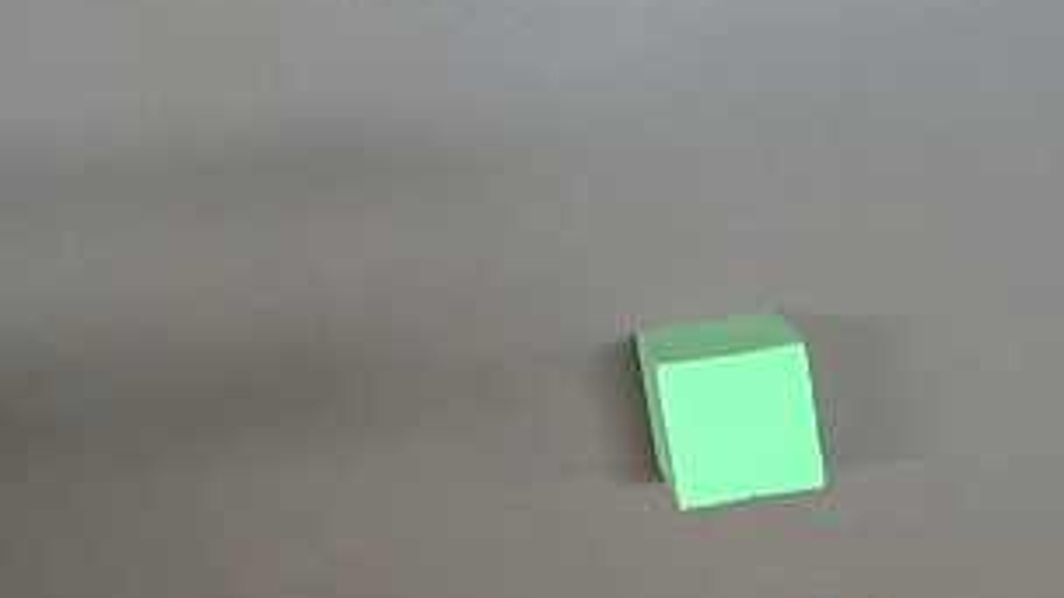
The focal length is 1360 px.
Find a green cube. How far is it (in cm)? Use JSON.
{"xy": [726, 382], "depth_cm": 52.8}
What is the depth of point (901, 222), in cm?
58.0
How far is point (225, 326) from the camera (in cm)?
58.5
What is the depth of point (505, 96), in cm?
57.4
